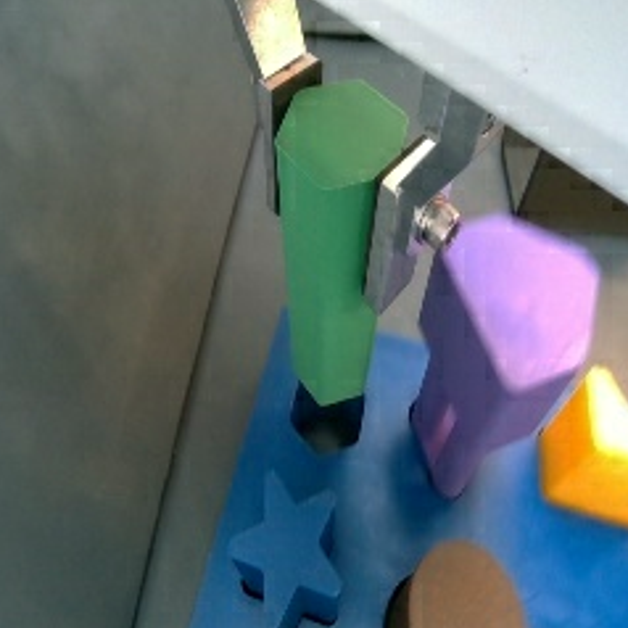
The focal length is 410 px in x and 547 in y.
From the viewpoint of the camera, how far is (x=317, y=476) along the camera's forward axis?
21.8 centimetres

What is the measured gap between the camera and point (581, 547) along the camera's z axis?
201mm

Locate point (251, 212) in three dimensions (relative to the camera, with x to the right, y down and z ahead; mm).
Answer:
(-57, -70, 378)

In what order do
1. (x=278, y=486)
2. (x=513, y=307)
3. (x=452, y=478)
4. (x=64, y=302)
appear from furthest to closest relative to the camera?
(x=64, y=302) → (x=452, y=478) → (x=278, y=486) → (x=513, y=307)

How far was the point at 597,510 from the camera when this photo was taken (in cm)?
20.2

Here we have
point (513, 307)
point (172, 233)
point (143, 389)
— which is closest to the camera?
point (513, 307)

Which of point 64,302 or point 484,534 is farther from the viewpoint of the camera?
point 64,302

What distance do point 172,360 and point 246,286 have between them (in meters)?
0.080

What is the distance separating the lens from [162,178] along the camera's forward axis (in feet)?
1.037

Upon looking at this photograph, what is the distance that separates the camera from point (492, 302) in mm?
141

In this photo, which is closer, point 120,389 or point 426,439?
point 426,439

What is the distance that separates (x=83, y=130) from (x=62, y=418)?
14.7cm

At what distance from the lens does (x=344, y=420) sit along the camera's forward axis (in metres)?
0.274

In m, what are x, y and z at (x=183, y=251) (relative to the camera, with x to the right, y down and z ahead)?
(-0.100, -0.036, 0.316)

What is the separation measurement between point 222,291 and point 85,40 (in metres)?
0.167

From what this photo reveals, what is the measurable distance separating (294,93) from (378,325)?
20.7 cm

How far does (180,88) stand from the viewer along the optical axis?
0.354m

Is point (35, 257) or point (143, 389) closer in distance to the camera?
point (35, 257)

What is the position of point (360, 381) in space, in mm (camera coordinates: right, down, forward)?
(21, 23, 190)

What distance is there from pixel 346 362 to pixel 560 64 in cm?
12.4

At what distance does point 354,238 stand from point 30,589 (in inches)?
7.90

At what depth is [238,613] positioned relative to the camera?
0.618 ft

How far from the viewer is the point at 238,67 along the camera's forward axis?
1.388 ft
